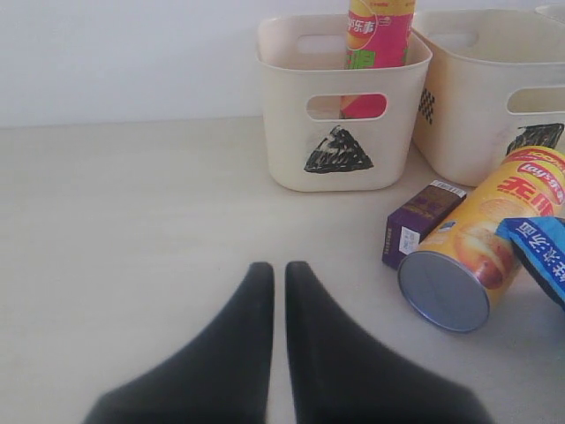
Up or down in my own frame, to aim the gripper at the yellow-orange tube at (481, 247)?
Move down.
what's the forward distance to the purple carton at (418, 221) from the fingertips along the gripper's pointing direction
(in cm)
Approx. 22.9 cm.
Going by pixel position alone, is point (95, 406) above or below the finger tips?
In the photo, point (95, 406) is below the finger tips.
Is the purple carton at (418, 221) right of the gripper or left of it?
Pretty sure it's right.
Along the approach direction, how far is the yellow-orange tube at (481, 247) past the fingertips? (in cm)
Roughly 17.9 cm.
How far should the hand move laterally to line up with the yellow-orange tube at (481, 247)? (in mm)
142 mm right, approximately.
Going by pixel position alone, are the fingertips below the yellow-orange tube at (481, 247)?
Yes.
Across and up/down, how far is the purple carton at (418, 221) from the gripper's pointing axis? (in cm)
Move the gripper 11.3 cm right and 7.7 cm down.
